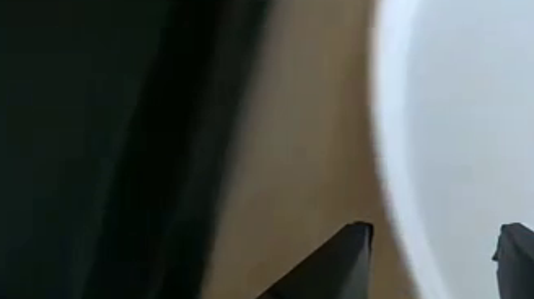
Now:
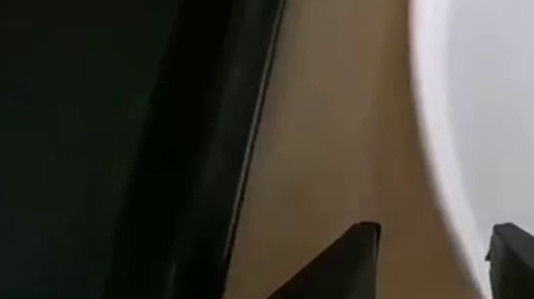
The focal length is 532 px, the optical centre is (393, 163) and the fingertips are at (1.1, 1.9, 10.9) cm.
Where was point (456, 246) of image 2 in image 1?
[404, 258]
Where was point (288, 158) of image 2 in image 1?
[257, 171]
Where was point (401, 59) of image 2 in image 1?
[358, 78]
